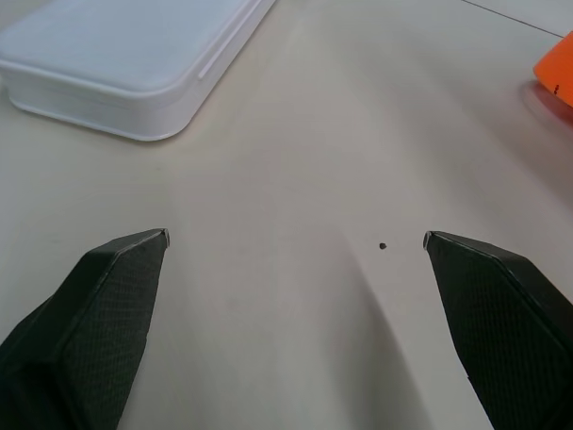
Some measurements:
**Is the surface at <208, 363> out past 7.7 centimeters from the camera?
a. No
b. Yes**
b

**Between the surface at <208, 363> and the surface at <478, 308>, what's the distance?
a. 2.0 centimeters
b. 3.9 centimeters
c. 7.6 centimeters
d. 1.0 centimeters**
c

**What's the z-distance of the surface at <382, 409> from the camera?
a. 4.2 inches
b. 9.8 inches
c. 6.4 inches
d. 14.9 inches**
a

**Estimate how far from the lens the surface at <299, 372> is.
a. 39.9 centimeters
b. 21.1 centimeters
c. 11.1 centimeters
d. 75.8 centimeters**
c

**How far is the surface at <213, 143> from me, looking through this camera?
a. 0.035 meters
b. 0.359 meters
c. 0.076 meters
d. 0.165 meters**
d

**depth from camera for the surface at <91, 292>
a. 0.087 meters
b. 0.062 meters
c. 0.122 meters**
b

